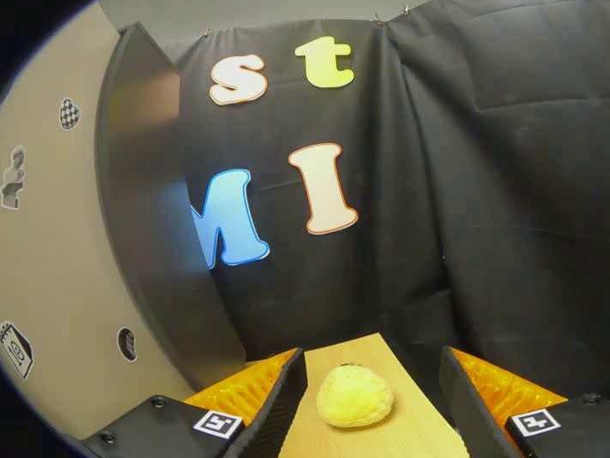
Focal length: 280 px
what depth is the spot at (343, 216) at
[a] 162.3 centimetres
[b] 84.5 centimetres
[b]
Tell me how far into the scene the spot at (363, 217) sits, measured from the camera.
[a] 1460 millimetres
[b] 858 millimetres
[b]
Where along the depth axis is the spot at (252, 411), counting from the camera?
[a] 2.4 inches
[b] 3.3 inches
[b]
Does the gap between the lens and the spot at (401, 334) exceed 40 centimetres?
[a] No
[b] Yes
[b]
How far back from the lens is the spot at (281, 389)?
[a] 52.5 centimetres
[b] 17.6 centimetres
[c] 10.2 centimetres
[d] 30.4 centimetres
[c]
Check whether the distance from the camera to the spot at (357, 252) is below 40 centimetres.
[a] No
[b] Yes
[a]
